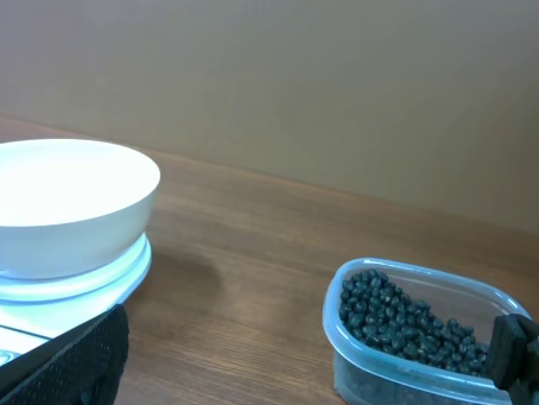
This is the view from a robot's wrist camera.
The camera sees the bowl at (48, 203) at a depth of 37.5 centimeters.
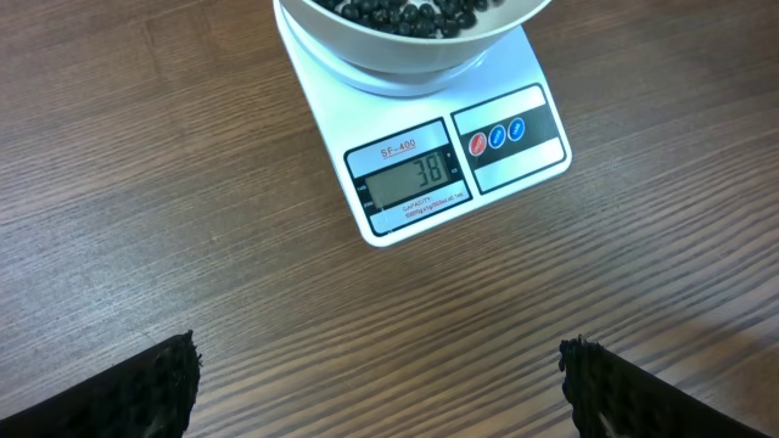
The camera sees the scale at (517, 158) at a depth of 25.6 centimeters.
